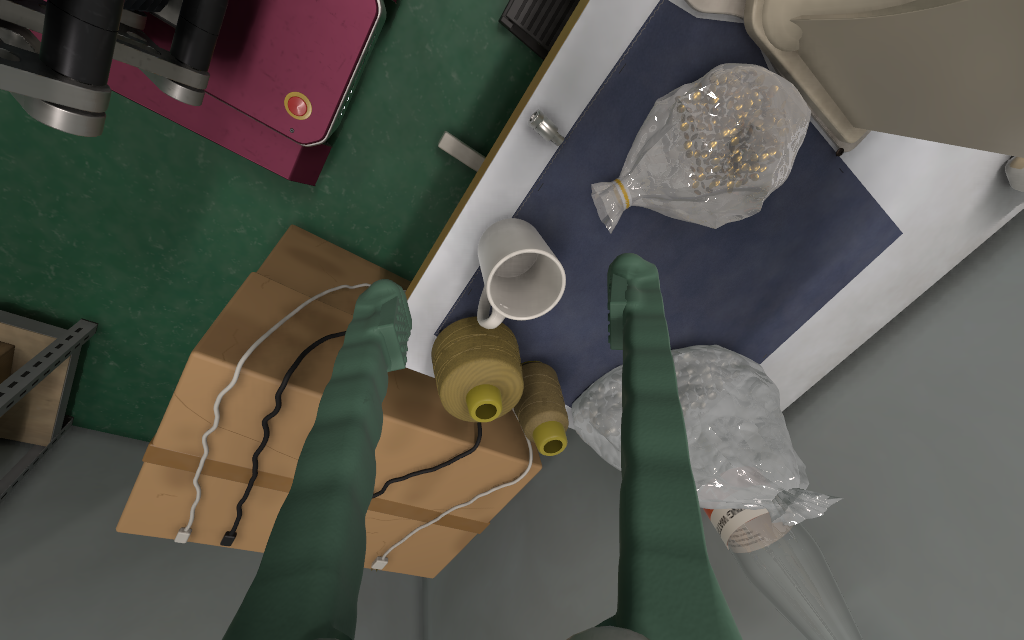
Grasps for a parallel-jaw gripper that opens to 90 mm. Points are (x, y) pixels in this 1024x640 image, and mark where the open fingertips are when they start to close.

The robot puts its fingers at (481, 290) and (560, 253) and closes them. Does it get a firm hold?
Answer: Yes

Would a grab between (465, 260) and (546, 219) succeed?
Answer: No

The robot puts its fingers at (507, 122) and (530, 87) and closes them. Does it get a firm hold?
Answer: No

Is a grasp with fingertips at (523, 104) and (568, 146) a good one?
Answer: Yes

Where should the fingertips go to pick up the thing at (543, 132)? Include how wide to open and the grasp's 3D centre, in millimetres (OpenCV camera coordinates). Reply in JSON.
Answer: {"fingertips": [[533, 144], [557, 111]], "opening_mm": 38, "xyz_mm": [34, -194, 418]}

